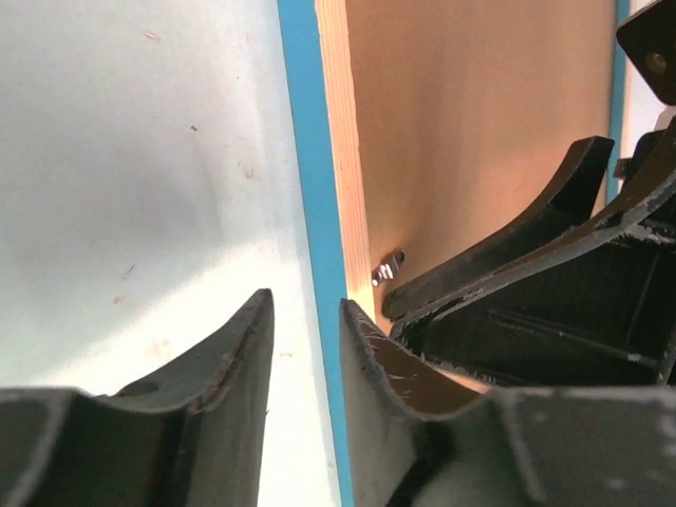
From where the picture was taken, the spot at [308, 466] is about 21.0 centimeters away.
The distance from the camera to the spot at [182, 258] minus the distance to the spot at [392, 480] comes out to 9.2 centimeters.
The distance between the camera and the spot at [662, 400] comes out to 3.5 centimeters.
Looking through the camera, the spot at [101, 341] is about 13.7 centimeters away.
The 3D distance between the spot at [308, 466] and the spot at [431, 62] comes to 19.8 centimeters.
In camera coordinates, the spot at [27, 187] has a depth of 11.7 centimeters.
